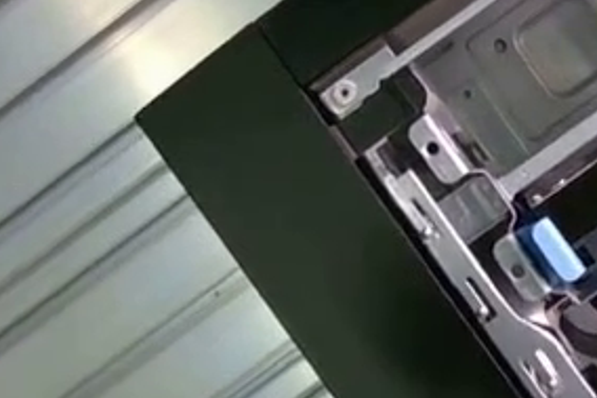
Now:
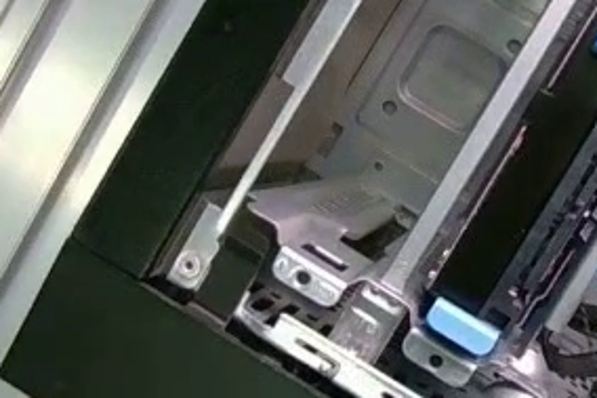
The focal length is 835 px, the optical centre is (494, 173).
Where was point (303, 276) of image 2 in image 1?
[433, 148]
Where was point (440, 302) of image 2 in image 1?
[545, 221]
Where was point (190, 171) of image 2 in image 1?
[383, 12]
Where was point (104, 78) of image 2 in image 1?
out of view
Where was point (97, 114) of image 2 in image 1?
out of view
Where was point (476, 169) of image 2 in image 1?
out of view
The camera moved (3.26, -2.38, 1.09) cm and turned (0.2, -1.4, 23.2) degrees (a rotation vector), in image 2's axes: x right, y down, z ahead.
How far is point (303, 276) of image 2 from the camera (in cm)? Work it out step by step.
In image 1: (433, 148)
Lens distortion: small
Corrected for the turn = (433, 148) rotated by (-0.2, 1.4, -23.2) degrees = (449, 173)
Shift in x = 449 - 303 = 146 px
Pixels from centre = 449 - 494 = -45 px
Depth = (focal length × move right - pixels from centre × move ahead) / shift = (835 × 3.26 - (-45) × 1.09) / 146 = (2722.1 - (-49.05)) / 146 = 2771.15 / 146 = 19.0 cm
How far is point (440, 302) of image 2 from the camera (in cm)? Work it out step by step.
In image 1: (545, 221)
Lens distortion: small
Corrected for the turn = (545, 221) rotated by (-0.2, 1.4, -23.2) degrees = (580, 196)
Shift in x = 580 - 440 = 140 px
Pixels from centre = 580 - 494 = 86 px
Depth = (focal length × move right - pixels from centre × move ahead) / shift = (835 × 3.26 - 86 × 1.09) / 140 = (2722.1 - 93.74) / 140 = 2628.36 / 140 = 18.8 cm
